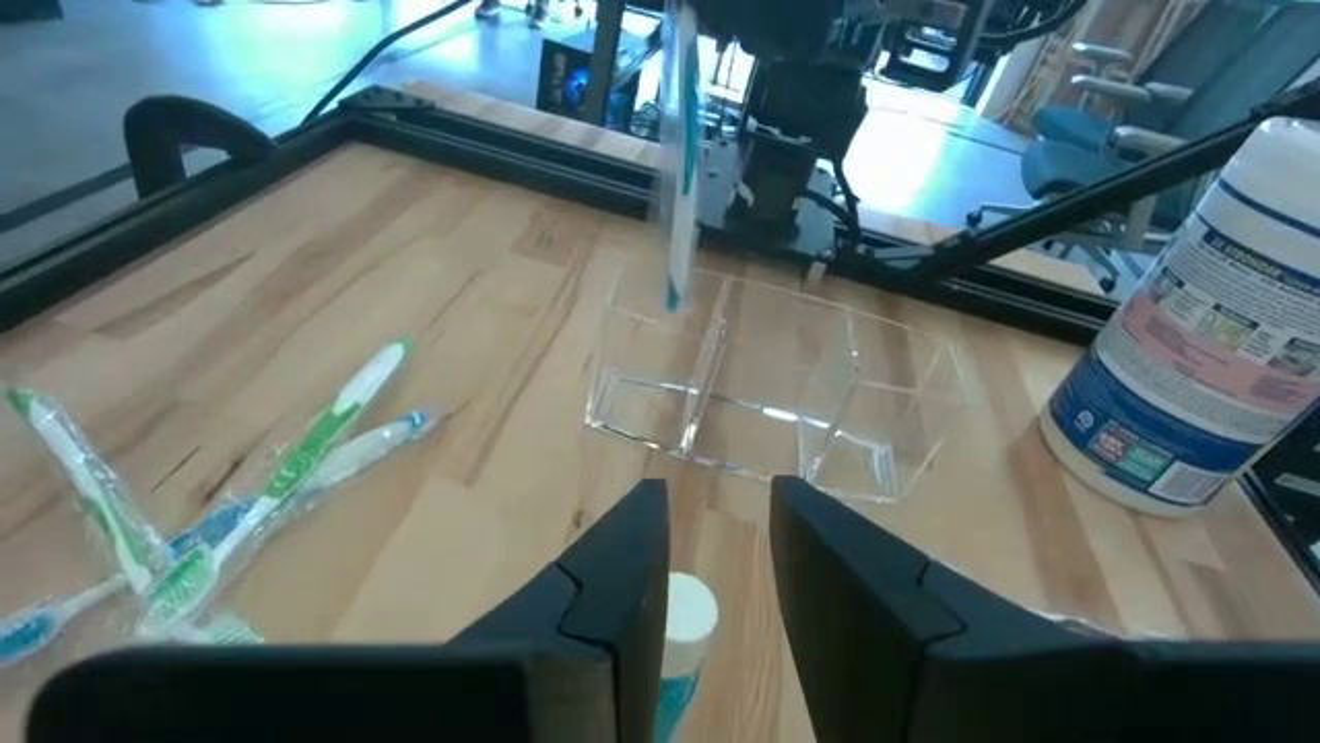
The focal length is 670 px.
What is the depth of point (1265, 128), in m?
0.336
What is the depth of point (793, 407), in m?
0.416
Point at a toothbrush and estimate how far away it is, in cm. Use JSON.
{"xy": [186, 587], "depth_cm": 22.8}
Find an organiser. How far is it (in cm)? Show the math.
Location: (768, 382)
Edges: (601, 341), (947, 427)
Apparent span = √((947 − 601)² + (427 − 341)²) = 357 px
Real span ≈ 23.2 cm
Distance = focal length × real span ÷ apparent span = 670 × 23.2 ÷ 357 = 43.5 cm
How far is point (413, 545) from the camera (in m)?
0.286
